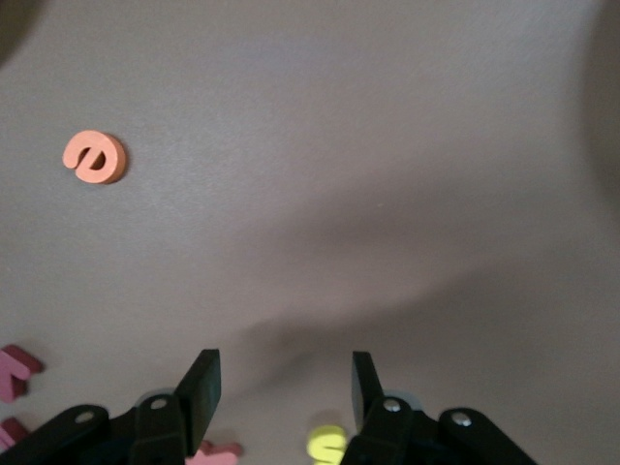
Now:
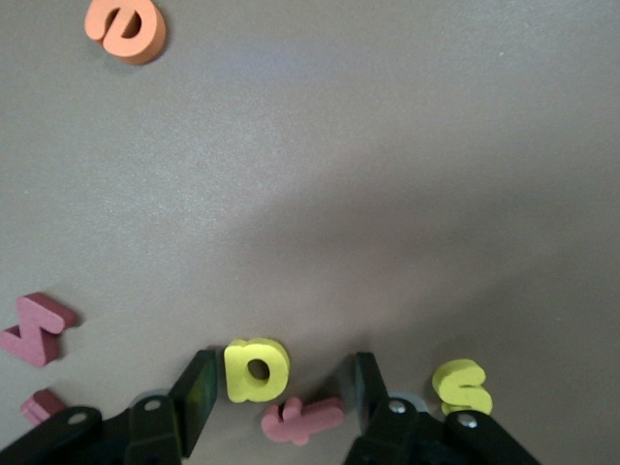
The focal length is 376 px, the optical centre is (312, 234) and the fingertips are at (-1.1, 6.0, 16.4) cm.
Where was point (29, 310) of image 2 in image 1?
[3, 360]
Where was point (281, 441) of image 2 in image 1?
out of view
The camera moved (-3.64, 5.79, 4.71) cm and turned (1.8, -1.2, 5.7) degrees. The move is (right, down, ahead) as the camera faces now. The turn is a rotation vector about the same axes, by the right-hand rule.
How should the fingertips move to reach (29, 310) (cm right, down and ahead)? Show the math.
Match in image 1: (3, 360)
Lens distortion: small
Without the rotation = (3, 360) rotated by (-1.8, 1.2, -5.7) degrees = (27, 401)
Parallax in y = 401 - 310 = 91 px
Pixels from centre = 401 - 234 = 167 px
Depth = (focal length * move down - pixels from centre * move ahead) / parallax = (376 * 5.79 - 167 * 4.71) / 91 = (2177.04 - 786.57) / 91 = 1390.47 / 91 = 15.3 cm
Right of the camera: about -11.7 cm
Down from the camera: about 3.2 cm
From the fingertips = (right, down, depth) - fingertips = (-11.7, 3.2, 15.3) - (-1.1, 6.0, 16.4) = (-10.6, -2.8, -1.1) cm
Between the fingers? no
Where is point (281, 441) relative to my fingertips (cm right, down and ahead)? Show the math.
Match in image 1: out of view, so can't triangulate
Depth by eye: about 15.1 cm
Right of the camera = (x - centre x) * depth / focal length = (281 - 312) * 15.1 / 376 = -1.2 cm
Down from the camera = (y - centre y) * depth / focal length = (441 - 234) * 15.1 / 376 = 8.3 cm
From the fingertips = (right, down, depth) - fingertips = (-1.2, 8.3, 15.1) - (-1.1, 6.0, 16.4) = (-0.1, 2.3, -1.3) cm
Between the fingers? no
